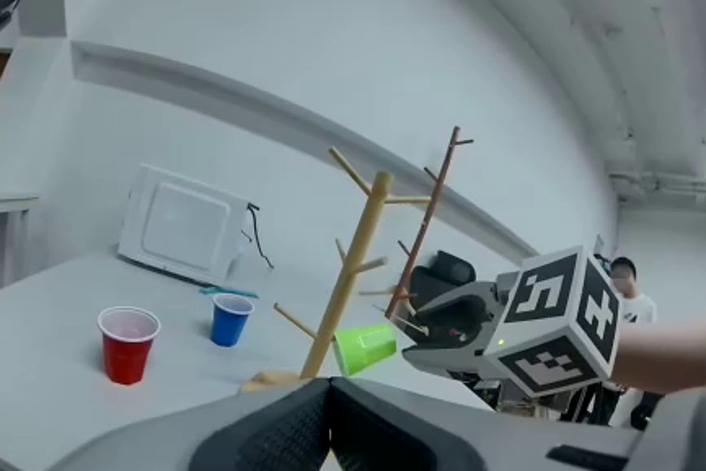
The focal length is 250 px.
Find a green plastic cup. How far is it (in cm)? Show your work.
Pixel: (361, 349)
Opposite edges: (361, 327), (369, 366)
Size in pixels = √((369 - 361)² + (366 - 327)²) = 40 px
Real size ≈ 5.1 cm
Depth = focal length × real size / size in pixels = 250 × 5.1 / 40 = 31.9 cm
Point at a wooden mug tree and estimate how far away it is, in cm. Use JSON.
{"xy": [353, 261], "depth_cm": 28.8}
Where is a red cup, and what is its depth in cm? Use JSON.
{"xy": [127, 331], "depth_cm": 25.9}
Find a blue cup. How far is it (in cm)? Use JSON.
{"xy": [233, 312], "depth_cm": 38.7}
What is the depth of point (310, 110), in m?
1.01
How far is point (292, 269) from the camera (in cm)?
124.0
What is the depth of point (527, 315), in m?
0.14
